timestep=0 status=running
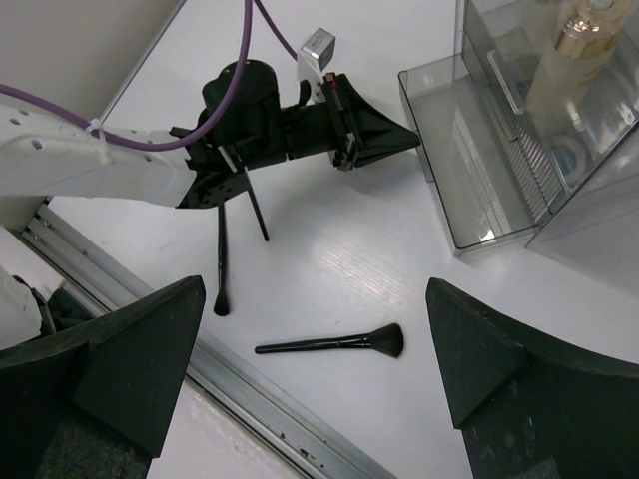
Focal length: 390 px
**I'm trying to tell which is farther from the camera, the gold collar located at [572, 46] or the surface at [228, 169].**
surface at [228, 169]

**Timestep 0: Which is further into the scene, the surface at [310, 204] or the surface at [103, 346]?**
surface at [310, 204]

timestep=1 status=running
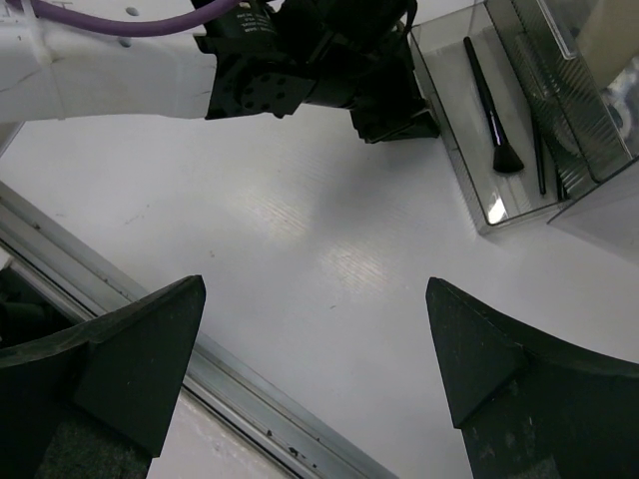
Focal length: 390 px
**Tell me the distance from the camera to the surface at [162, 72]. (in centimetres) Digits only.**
22.3

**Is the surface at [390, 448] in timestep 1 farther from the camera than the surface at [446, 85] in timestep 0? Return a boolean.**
false

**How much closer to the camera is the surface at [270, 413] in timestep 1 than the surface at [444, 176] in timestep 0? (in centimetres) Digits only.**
7.3

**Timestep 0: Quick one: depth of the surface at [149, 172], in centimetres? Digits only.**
36.0

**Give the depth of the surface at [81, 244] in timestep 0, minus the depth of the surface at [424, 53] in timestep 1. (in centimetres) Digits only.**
16.2

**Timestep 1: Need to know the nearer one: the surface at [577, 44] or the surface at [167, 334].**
surface at [167, 334]

